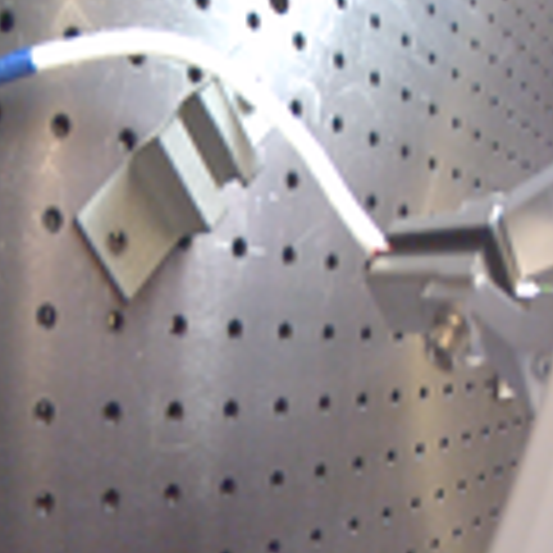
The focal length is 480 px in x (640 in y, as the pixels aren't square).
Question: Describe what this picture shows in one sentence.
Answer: A white cable with a blue section runs over a metal surface full of holes, past a bent metal bracket, to a metallic device at the right edge.

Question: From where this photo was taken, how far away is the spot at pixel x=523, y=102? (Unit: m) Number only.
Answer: 0.339

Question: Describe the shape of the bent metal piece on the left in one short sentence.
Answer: It is a plate bent into angled steps, with a flat tab at its lower end.

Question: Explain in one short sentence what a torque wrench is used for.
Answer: A torque wrench is used to tighten bolts or nuts to a set torque.

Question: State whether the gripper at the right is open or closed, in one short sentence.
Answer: It looks closed, with the end of the white cable at its tip.

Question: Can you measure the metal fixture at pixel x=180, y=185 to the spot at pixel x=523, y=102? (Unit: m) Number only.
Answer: 0.305

